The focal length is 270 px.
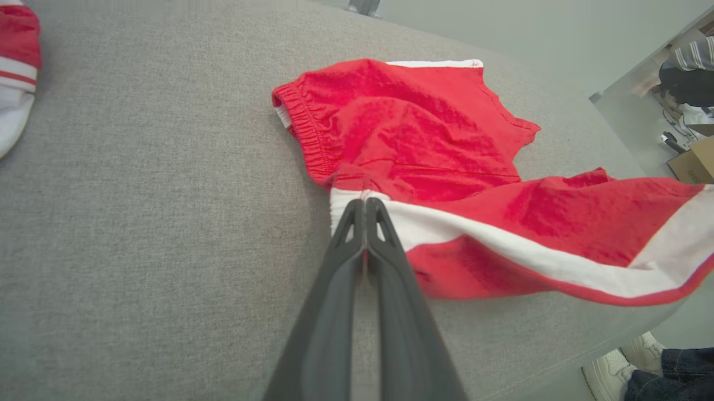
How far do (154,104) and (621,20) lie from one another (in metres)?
1.226

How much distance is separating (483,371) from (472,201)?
0.457ft

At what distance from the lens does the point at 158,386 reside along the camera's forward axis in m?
0.141

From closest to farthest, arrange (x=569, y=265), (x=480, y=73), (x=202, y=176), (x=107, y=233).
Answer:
(x=569, y=265), (x=107, y=233), (x=202, y=176), (x=480, y=73)

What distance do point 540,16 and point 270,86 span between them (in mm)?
883

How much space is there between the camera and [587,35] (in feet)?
2.701

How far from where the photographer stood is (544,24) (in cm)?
77.3

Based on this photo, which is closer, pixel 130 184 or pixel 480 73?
pixel 130 184

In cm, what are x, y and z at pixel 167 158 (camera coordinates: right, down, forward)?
(-13.3, -2.4, 18.8)

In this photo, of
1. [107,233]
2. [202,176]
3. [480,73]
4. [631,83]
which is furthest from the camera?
[631,83]

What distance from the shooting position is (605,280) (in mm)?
141

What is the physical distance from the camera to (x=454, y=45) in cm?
44.5

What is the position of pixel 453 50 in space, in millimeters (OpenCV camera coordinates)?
(155, -227, 430)

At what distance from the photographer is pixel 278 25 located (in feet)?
0.992

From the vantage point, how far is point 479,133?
29.2cm

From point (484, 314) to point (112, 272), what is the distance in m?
0.267

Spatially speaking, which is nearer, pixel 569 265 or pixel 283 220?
pixel 569 265

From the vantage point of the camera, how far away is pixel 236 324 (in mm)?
164

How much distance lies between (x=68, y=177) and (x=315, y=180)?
0.156 m

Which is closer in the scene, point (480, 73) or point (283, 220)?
point (283, 220)

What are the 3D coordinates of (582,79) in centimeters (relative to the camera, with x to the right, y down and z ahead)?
(83.5, -42.0, 97.6)

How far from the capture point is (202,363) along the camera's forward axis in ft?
0.497
